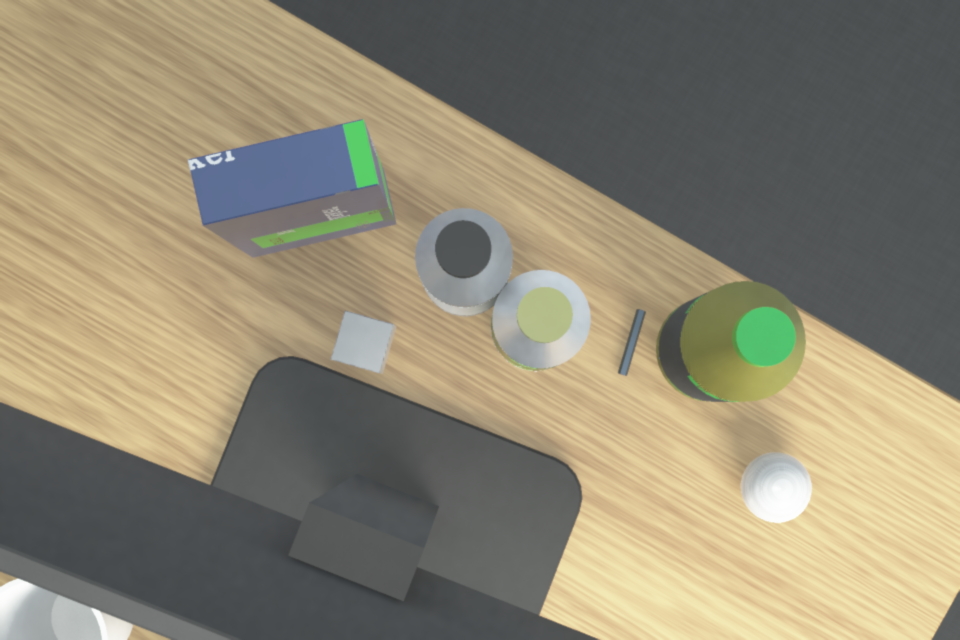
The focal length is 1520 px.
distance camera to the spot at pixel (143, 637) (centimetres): 95.1
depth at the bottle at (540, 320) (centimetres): 82.0
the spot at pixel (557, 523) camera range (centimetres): 94.5
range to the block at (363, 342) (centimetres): 93.0
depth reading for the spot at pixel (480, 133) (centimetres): 96.8
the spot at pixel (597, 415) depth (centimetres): 95.9
